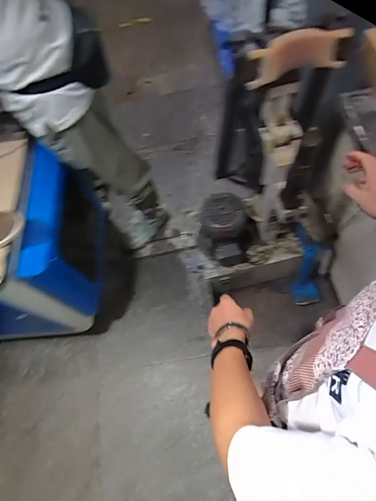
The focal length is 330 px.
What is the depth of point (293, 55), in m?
0.615
